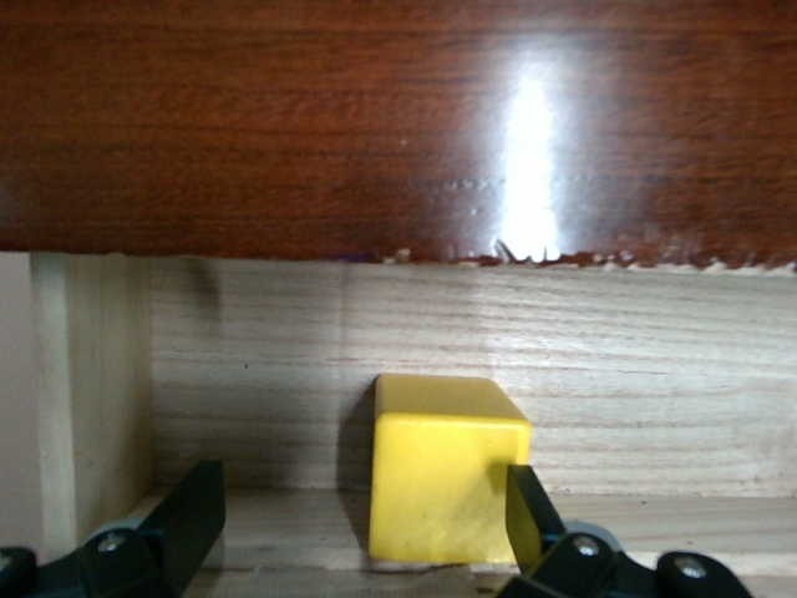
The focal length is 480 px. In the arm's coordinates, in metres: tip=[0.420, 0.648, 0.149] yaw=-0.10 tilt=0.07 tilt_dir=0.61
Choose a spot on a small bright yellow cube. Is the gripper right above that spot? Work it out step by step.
Small bright yellow cube: at (450, 435)
Spot straight below the gripper: (369, 476)
Gap right in the picture ≈ 0.025 m
Gap up in the picture ≈ 0.019 m
Picture right, in the arm's axes = (cos(yaw), sin(yaw)) = (cos(-0.10), sin(-0.10)) = (0.995, -0.100)
Picture up, in the arm's axes = (-sin(yaw), cos(yaw)) = (0.100, 0.995)
Move = gap right × picture right + gap up × picture up = 0.025 × (0.995, -0.100) + 0.019 × (0.100, 0.995) = (0.027, 0.016) m
Target = tip + move = (0.420, 0.648) + (0.027, 0.016) = (0.447, 0.664) m
Length of the move = √(0.027² + 0.016²) = 0.031 m
Lined up (within 0.02 m)? 0.031 ≥ 0.02, so no
